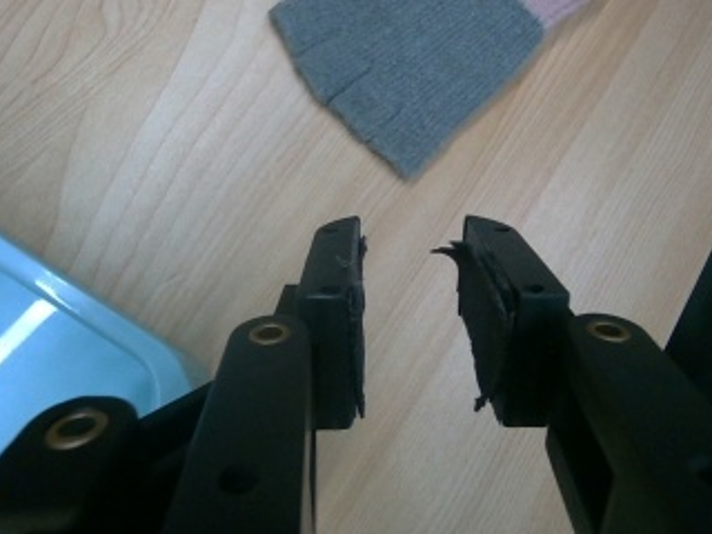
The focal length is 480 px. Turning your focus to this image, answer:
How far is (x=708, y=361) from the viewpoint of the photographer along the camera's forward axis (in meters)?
0.22

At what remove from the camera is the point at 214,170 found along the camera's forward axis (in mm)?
200

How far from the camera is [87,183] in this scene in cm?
19.4

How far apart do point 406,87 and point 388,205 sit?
0.05 metres

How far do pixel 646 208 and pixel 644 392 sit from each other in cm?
19.4

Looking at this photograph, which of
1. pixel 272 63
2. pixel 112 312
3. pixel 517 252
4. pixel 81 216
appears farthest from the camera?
pixel 272 63

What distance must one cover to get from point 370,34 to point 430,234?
3.70 inches

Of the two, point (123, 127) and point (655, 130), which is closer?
point (123, 127)

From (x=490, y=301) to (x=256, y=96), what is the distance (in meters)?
0.16

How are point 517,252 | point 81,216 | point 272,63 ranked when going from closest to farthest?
point 517,252 < point 81,216 < point 272,63

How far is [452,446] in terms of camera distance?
0.627 ft

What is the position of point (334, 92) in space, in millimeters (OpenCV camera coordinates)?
(-9, -75, 209)

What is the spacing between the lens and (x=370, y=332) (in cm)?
19.5

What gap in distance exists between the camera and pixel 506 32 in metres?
0.22

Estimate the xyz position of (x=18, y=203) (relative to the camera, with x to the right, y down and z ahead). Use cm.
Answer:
(-12.9, -2.4, 19.0)

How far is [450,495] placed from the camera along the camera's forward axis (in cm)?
18.8

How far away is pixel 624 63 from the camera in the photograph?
0.23 meters

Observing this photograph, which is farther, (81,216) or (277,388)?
(81,216)

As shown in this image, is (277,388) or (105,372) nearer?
(277,388)

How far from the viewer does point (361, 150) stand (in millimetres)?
209

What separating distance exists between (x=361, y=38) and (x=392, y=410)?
160 mm

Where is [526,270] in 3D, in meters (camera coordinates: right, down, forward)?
(0.031, 0.001, 0.086)
